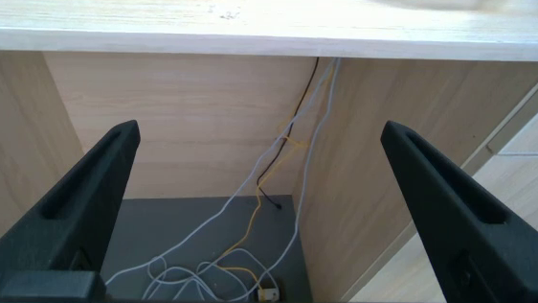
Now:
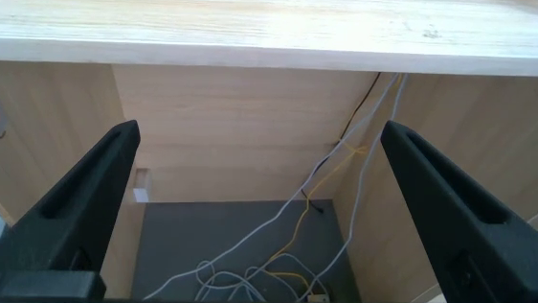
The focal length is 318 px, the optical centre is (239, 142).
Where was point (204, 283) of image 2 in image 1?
[155, 278]
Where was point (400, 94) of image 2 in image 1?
[334, 88]
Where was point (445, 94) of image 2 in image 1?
[364, 87]
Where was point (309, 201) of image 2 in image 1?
[262, 197]
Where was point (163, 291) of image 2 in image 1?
[113, 285]
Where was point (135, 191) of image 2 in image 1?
hidden
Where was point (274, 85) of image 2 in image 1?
[209, 81]
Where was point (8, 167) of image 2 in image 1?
out of view
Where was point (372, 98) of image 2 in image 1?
[311, 92]
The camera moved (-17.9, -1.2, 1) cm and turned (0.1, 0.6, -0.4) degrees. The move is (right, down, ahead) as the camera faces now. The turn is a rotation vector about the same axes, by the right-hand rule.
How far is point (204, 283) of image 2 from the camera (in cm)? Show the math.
Same point in image 1: (155, 278)
Lens distortion: small
Corrected for the turn = (155, 278) rotated by (-0.1, -0.6, 0.4) degrees = (150, 278)
Disparity in x = 150 − 204 = -54 px
Pixels from centre = 150 − 239 = -89 px
Depth = (focal length × move right − pixels from centre × move ahead) ÷ disparity = (318 × (-17.9) − (-89) × 1) ÷ (-54) = (-5692.2 − (-89)) ÷ (-54) = -5603.2 ÷ (-54) = 103.8 cm
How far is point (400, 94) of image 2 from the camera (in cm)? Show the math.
Same point in image 1: (334, 88)
Lens distortion: small
Corrected for the turn = (334, 88) rotated by (-0.1, -0.6, 0.4) degrees = (331, 89)
Disparity in x = 331 − 400 = -69 px
Pixels from centre = 331 − 239 = 92 px
Depth = (focal length × move right − pixels from centre × move ahead) ÷ disparity = (318 × (-17.9) − 92 × 1) ÷ (-69) = (-5692.2 − 92) ÷ (-69) = -5784.2 ÷ (-69) = 83.8 cm
